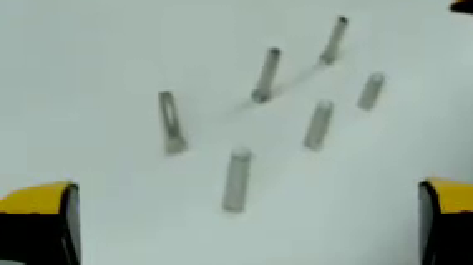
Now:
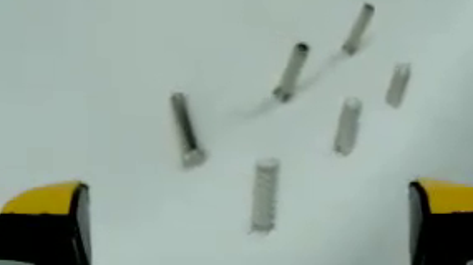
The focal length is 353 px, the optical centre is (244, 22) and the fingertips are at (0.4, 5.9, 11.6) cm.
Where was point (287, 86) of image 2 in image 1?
[265, 90]
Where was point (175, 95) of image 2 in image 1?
[162, 93]
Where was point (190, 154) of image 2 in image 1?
[173, 143]
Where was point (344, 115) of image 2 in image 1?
[316, 115]
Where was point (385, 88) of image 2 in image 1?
[359, 93]
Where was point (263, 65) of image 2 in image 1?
[244, 69]
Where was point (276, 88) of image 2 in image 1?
[254, 91]
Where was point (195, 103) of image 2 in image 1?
[180, 101]
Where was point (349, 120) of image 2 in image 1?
[321, 119]
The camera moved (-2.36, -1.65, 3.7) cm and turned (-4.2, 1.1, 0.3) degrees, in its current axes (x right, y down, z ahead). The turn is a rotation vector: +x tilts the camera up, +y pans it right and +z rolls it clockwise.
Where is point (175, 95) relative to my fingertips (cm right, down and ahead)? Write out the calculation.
In image 1: (162, 93)
Lens distortion: small
With the camera's turn undone = (162, 93) rotated by (4.2, -1.1, -0.3) degrees = (156, 67)
Disparity in y = 67 - 95 = -28 px
Pixels from centre = 67 - 22 = 45 px
Depth = (focal length * move down - pixels from centre * move ahead) / disparity = (353 * (-1.65) - 45 * 3.7) / (-28) = (-582.45 - 166.5) / (-28) = -748.95 / (-28) = 26.7 cm
Right of the camera ~ -5.4 cm
Down from the camera ~ 5.6 cm
Offset = (right, down, depth) - fingertips = (-5.4, 5.6, 26.7) - (0.4, 5.9, 11.6) = (-5.8, -0.3, 15.1) cm
If I closed now, would that point be between the fingertips? no
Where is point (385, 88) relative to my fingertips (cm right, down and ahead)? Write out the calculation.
In image 1: (359, 93)
Lens distortion: too large to triangulate
Depth by eye ~ 32.5 cm
Right of the camera ~ 13.9 cm
Down from the camera ~ 6.5 cm
Offset = (right, down, depth) - fingertips = (13.9, 6.5, 32.5) - (0.4, 5.9, 11.6) = (13.5, 0.6, 20.9) cm
If I closed now, would that point be between the fingertips? no
